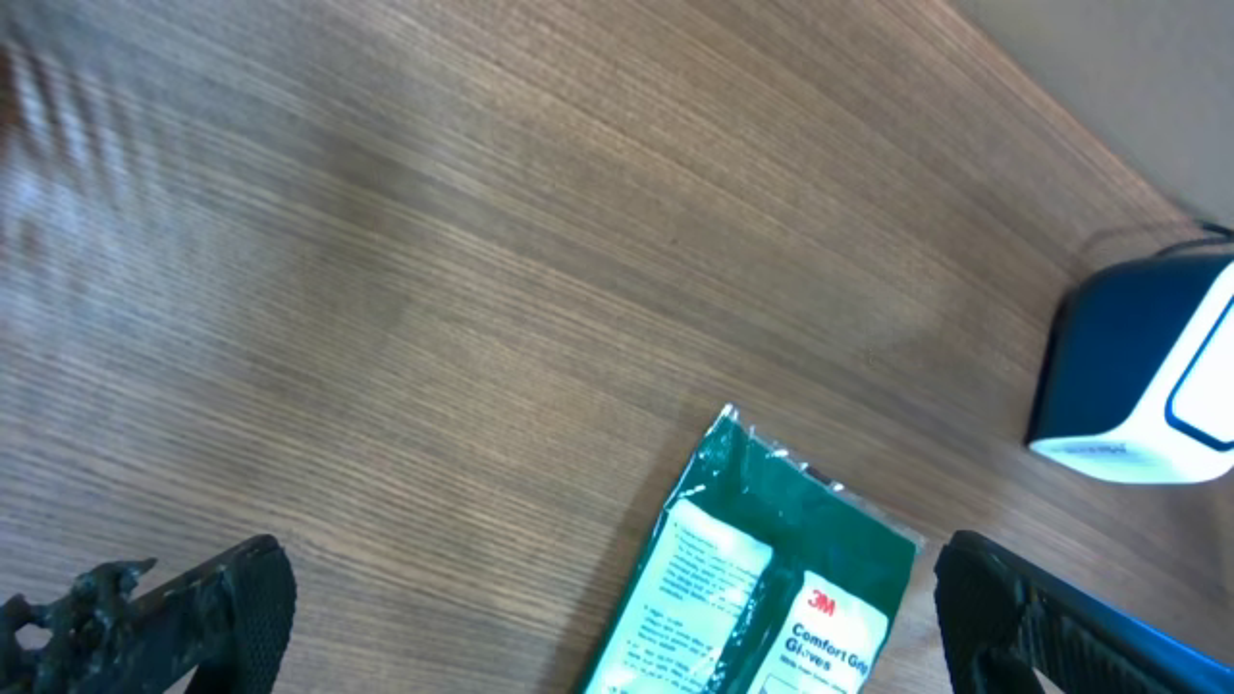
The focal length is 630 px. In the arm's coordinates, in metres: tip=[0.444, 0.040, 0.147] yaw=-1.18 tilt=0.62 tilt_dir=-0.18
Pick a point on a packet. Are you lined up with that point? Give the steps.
Packet: at (764, 588)
Where the gripper would land if lowered vertically: (465, 456)
Gap right in the image ≈ 0.129 m
Gap up in the image ≈ -0.061 m
Image right, in the arm's axes = (cos(yaw), sin(yaw)) = (cos(-1.18), sin(-1.18)) = (0.381, -0.925)
Image up, in the arm's axes = (-sin(yaw), cos(yaw)) = (0.925, 0.381)
Move = gap right × image right + gap up × image up = 0.129 × (0.381, -0.925) + (-0.061) × (0.925, 0.381) = (-0.007, -0.143) m
Goal = tip + move = (0.444, 0.040) + (-0.007, -0.143) = (0.437, -0.103) m
Length of the move = √((-0.007)² + (-0.143)²) = 0.143 m
Lined up (within 0.02 m)? 0.143 ≥ 0.02, so no
